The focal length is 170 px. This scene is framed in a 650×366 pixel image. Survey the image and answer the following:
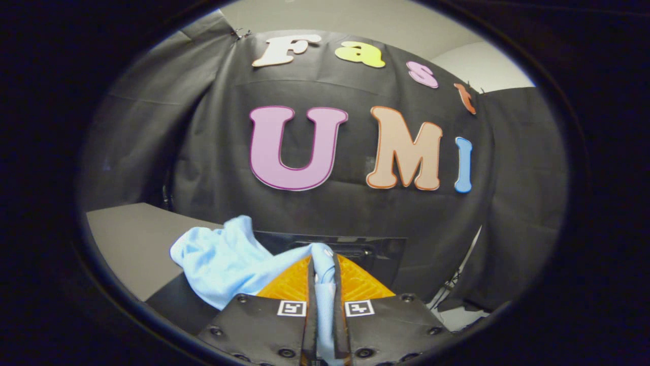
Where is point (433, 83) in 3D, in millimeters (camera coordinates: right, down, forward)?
(524, -610, 530)

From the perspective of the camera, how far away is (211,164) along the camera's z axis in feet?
1.568

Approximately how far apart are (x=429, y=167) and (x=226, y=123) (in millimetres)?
757

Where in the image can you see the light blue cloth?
(223, 262)

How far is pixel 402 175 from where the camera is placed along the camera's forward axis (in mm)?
511

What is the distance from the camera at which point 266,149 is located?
19.01 inches

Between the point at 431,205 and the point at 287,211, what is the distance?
0.540 m

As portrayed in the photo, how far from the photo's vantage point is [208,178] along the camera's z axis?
19.02 inches

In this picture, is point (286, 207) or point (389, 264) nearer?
point (389, 264)

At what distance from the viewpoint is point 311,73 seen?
0.455 meters

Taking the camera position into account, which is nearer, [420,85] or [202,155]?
[202,155]

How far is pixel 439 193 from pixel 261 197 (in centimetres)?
66.2

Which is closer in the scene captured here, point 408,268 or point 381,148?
point 381,148

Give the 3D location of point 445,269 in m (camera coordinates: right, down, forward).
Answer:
(0.634, 0.495, 0.636)

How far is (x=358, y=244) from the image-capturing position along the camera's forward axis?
332mm

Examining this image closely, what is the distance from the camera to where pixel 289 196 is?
0.509 metres

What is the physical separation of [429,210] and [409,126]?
0.370 m

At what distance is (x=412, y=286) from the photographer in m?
0.609
